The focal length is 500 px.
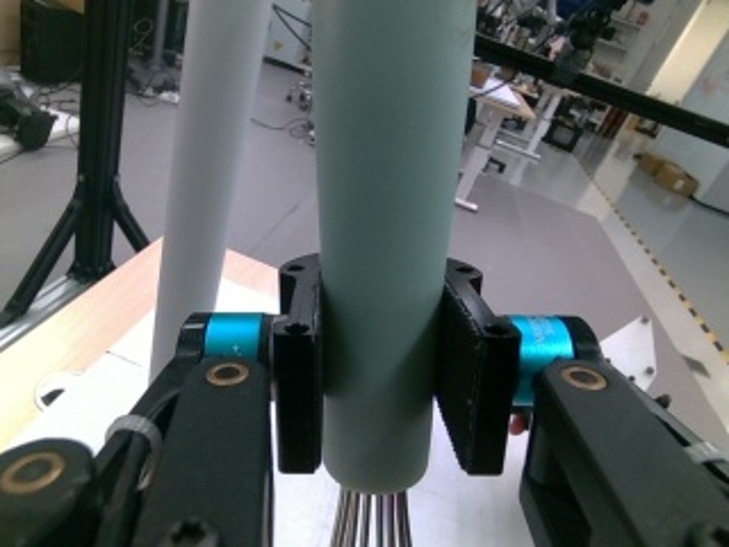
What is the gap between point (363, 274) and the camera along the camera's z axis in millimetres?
85

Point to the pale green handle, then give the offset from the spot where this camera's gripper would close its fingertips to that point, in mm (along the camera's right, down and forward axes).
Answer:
[381,229], offset (2, -15, -32)

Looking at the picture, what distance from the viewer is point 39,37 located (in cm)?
235.8

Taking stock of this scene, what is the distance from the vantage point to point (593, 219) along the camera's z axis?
395.2cm

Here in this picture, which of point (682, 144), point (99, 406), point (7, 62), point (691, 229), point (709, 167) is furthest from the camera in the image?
point (682, 144)

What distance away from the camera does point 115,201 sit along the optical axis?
4.382 ft

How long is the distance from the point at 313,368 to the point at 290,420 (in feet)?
0.03

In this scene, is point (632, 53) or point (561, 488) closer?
point (561, 488)

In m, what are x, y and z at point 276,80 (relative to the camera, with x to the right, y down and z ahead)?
(-0.809, -1.760, 4.468)

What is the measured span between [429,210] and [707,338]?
10.811ft

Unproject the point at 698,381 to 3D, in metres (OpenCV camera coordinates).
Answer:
(1.504, 0.491, 2.339)

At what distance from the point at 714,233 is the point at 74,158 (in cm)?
502.9

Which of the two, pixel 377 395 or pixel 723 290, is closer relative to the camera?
pixel 377 395

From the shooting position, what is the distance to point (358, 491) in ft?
0.32

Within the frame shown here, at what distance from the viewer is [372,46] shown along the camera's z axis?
0.237ft

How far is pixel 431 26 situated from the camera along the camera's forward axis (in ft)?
0.24

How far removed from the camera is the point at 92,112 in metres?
1.18

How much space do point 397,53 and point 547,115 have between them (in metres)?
5.37
